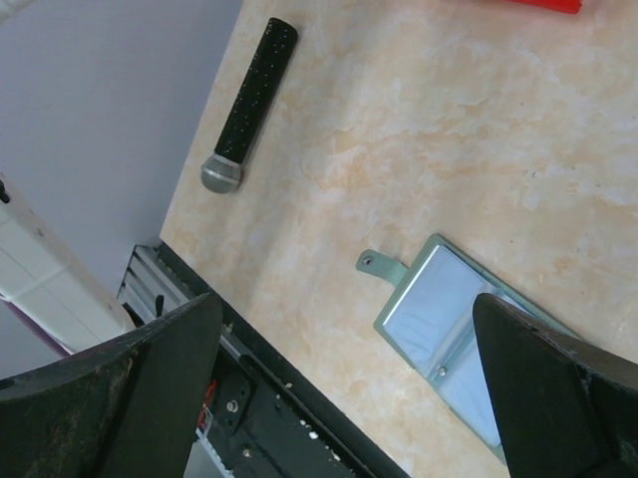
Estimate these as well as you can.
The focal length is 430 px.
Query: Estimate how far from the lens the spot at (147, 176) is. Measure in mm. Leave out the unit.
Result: 746
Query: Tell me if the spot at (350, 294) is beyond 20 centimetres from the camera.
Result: yes
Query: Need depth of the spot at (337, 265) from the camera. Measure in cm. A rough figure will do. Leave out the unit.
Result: 45
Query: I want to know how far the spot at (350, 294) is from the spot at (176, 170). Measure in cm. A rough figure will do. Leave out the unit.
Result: 47
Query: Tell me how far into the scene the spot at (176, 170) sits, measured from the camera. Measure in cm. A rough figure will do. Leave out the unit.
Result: 77
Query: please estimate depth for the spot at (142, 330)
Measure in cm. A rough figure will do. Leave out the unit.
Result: 11
